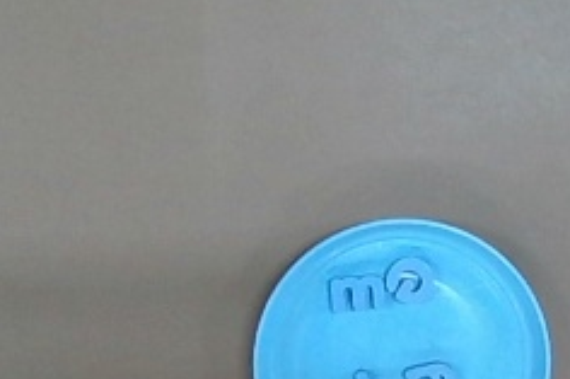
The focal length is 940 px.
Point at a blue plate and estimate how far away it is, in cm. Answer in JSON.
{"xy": [399, 346], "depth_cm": 63.8}
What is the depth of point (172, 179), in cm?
62.2
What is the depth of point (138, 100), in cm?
61.3
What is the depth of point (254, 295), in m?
0.636
